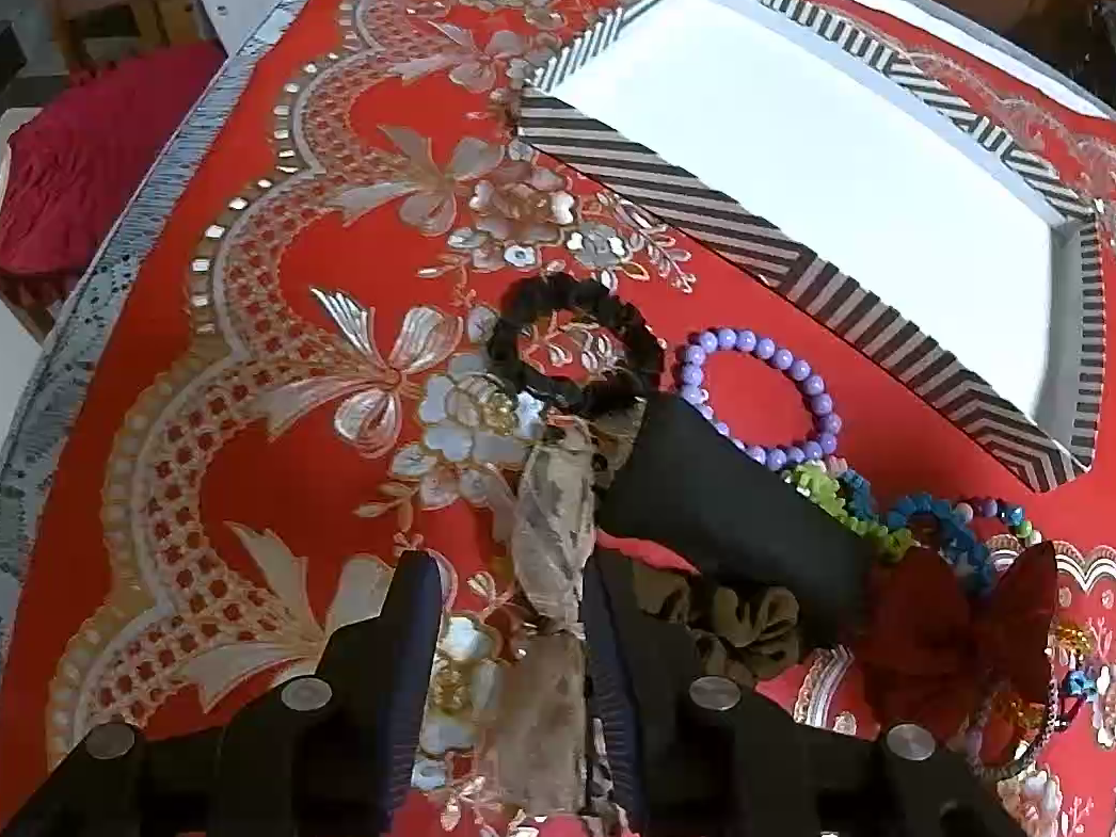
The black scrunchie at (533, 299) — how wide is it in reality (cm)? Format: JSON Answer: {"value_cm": 6.6}
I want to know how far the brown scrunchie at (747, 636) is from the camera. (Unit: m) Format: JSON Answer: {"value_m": 0.191}
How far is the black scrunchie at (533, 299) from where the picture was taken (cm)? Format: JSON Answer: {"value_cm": 25.9}
